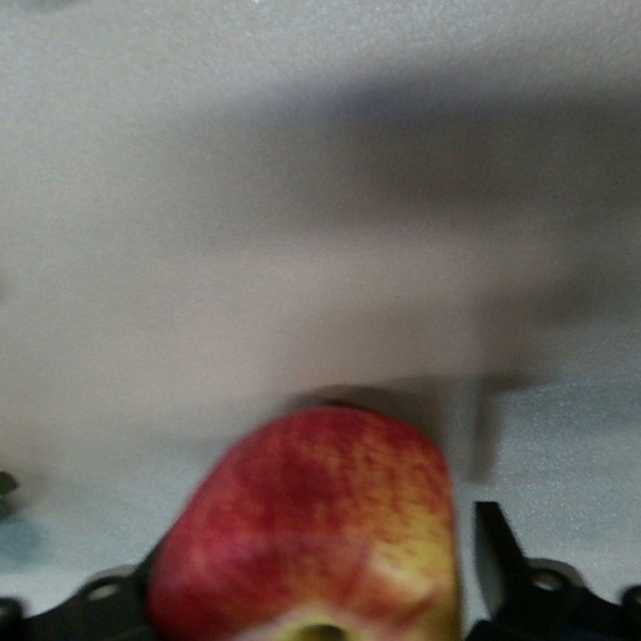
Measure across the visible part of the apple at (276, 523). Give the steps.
Physical span ≈ 6.1 cm
Endpoints: (174, 523), (453, 523)
Apparent span = 453 - 174 = 279 px
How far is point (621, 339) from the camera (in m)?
0.120
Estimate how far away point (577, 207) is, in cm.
10.7
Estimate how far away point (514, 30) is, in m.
0.093
